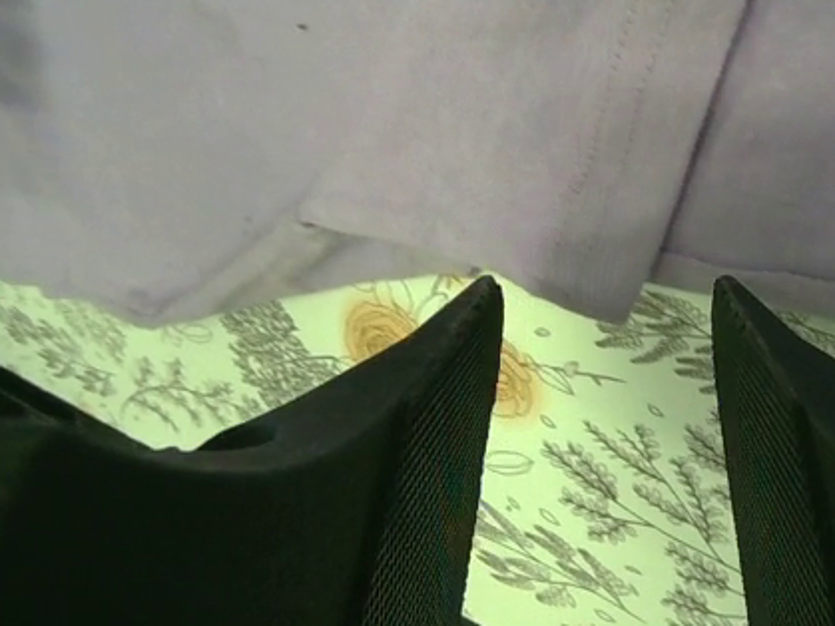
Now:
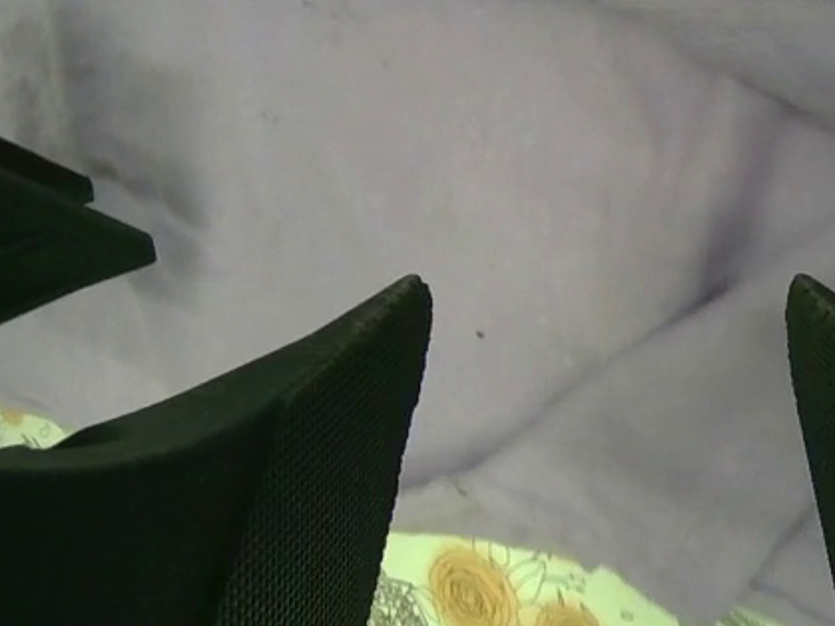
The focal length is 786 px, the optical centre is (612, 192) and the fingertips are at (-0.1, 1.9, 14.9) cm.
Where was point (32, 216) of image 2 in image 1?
out of view
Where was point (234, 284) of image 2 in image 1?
[74, 63]
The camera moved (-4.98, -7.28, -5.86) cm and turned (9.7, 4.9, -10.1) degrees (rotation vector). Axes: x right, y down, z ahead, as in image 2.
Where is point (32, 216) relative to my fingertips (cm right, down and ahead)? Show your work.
Match in image 1: out of view, so can't triangulate
Estimated depth ≈ 26.3 cm
Right of the camera ≈ -19.7 cm
Down from the camera ≈ 0.8 cm
Offset = (right, down, depth) - fingertips = (-19.7, 0.8, 26.3) - (-0.1, 1.9, 14.9) = (-19.6, -1.1, 11.4) cm
Between the fingers? no
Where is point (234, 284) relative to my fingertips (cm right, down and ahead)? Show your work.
Match in image 1: (74, 63)
Lens distortion: small
Corrected for the turn = (74, 63) rotated by (-9.7, -4.9, 10.1) degrees = (5, 91)
Parallax in x = 5 - 234 = -229 px
Pixels from centre = 5 - 612 = -607 px
Depth = (focal length · move right - pixels from centre · move ahead) / parallax = (786 · (-4.98) - (-607) · (-5.86)) / (-229) = (-3914.28 - 3557.02) / (-229) = -7471.3 / (-229) = 32.6 cm
Right of the camera = (x - centre x) · depth / focal length = (234 - 612) · 32.6 / 786 = -15.7 cm
Down from the camera = (y - centre y) · depth / focal length = (284 - 192) · 32.6 / 786 = 3.8 cm
Offset = (right, down, depth) - fingertips = (-15.7, 3.8, 32.6) - (-0.1, 1.9, 14.9) = (-15.6, 1.9, 17.7) cm
Between the fingers? no
